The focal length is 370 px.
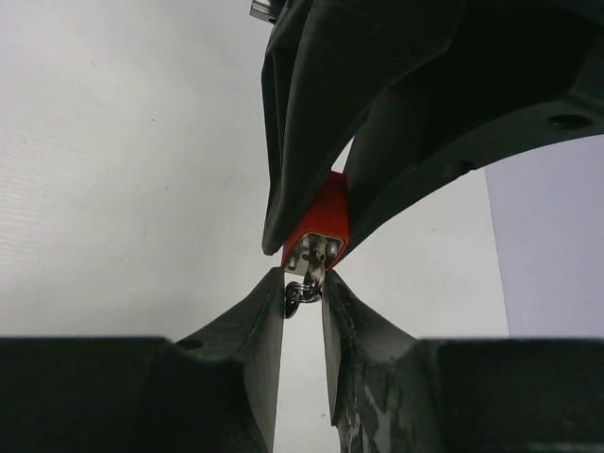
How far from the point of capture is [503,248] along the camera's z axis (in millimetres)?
639

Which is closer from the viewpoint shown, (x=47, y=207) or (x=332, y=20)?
(x=332, y=20)

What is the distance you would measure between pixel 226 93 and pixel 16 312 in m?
0.24

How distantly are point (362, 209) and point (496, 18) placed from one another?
0.07 m

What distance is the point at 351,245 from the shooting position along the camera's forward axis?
145mm

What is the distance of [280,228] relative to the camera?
0.454ft

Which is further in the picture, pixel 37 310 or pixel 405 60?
pixel 37 310

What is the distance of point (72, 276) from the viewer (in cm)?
24.1

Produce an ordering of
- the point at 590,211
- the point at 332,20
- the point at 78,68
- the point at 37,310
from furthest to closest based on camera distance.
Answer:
the point at 590,211 > the point at 78,68 > the point at 37,310 > the point at 332,20

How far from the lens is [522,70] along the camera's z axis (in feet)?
0.25

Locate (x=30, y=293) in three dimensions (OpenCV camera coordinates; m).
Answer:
(-0.169, 0.038, 0.225)

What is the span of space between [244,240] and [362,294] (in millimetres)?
154

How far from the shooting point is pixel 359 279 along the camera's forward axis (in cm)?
40.8

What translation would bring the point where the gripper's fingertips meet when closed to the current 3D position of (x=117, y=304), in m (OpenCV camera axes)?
(-0.129, 0.032, 0.105)

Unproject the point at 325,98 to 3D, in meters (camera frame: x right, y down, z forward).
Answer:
(0.005, -0.030, 0.084)

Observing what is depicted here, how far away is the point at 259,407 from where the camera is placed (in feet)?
0.21

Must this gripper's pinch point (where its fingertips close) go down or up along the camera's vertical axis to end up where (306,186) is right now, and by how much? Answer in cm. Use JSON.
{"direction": "up", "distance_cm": 3.3}

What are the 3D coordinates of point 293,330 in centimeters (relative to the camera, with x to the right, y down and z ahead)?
(-1.1, 9.2, 33.9)

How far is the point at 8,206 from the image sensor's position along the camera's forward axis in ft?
0.75

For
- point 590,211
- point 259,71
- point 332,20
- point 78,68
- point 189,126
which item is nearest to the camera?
point 332,20

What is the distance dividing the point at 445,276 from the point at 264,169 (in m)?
0.31

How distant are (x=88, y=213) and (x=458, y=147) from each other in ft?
0.82

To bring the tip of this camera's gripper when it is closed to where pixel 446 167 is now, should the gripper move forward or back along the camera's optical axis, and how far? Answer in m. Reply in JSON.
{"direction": "back", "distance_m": 0.045}

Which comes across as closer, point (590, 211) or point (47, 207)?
point (47, 207)

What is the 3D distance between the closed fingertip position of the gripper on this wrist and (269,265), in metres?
0.19

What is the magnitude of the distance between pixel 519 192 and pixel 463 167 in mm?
622

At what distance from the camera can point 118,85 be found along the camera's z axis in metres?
0.29
